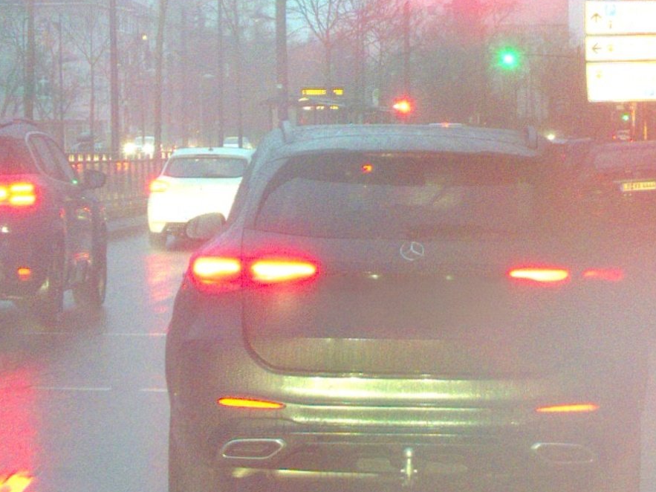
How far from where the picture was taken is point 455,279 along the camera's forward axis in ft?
29.6

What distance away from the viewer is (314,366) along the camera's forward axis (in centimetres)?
899

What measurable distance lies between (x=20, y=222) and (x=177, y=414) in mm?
10541

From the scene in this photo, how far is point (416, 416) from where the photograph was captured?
354 inches

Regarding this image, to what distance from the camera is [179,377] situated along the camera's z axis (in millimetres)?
9009

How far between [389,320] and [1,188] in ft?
35.0

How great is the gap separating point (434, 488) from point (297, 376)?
2.05ft

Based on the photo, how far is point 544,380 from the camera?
8.98m

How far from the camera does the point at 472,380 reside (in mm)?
9034

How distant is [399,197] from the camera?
9.01 metres

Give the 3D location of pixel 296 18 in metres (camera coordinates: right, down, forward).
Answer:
(-0.11, -0.79, 8.94)

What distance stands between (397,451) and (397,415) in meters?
0.13

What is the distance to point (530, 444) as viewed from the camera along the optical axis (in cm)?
898

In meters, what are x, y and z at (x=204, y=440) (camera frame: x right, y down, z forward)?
(-0.43, 0.68, 8.98)

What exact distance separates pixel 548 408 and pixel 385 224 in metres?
0.87

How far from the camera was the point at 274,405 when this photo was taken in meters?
8.98

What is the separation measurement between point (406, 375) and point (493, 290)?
1.41 ft

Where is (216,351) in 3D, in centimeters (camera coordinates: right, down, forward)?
(-39, 37, 901)
